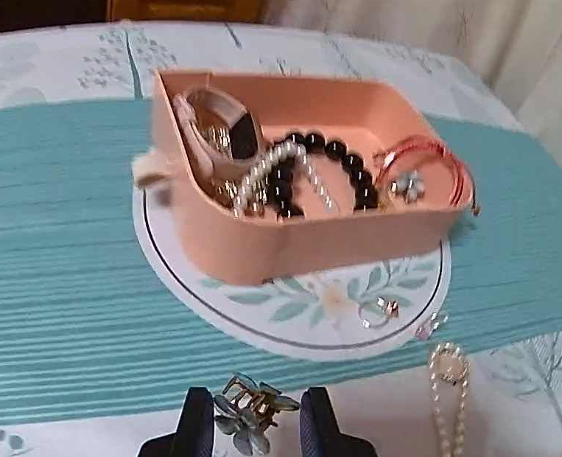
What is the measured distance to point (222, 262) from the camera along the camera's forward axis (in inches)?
8.72

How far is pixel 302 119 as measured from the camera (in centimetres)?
33.2

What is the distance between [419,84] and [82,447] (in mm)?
450

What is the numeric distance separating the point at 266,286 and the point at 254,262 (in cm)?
2.3

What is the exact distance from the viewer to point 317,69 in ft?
1.363

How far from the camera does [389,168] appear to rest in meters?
0.303

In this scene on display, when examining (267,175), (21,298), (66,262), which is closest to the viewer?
(21,298)

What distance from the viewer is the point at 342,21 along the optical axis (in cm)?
71.5

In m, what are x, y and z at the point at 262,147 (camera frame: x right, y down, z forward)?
(-0.011, -0.049, 0.271)

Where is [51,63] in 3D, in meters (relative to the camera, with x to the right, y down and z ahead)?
(-0.189, -0.147, 0.333)

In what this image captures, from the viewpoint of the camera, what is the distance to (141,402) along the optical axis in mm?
180

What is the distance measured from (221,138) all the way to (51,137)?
11.6cm

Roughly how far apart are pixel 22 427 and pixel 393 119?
1.024ft

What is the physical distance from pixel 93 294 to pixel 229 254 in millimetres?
70

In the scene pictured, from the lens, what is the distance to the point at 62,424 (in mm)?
163

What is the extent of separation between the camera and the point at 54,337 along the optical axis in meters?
0.188

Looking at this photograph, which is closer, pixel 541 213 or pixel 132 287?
pixel 132 287

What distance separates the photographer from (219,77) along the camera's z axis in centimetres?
28.0

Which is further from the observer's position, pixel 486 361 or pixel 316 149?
pixel 316 149

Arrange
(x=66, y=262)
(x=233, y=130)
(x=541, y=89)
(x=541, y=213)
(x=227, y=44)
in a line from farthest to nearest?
(x=541, y=89)
(x=227, y=44)
(x=541, y=213)
(x=233, y=130)
(x=66, y=262)

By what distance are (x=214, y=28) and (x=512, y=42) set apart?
392 millimetres

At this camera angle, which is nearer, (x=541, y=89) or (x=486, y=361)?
(x=486, y=361)

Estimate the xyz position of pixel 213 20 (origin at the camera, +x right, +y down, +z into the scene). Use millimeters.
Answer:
(-145, -482, 959)
